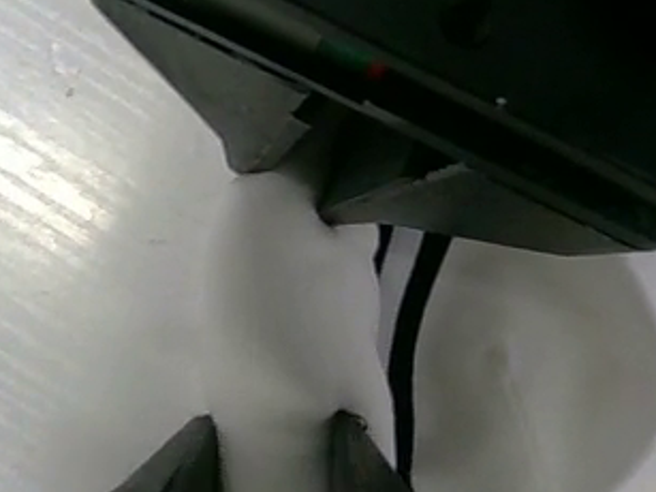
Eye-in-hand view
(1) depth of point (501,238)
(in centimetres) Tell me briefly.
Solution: Point (501,238) appears at a camera distance of 10 cm.
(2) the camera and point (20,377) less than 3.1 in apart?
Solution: No
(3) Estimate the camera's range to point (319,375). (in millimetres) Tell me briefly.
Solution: Point (319,375) has a depth from the camera of 137 mm.
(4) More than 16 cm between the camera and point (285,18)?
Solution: No
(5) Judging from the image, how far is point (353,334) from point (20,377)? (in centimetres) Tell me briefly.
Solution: The 3D distance between point (353,334) and point (20,377) comes to 6 cm.
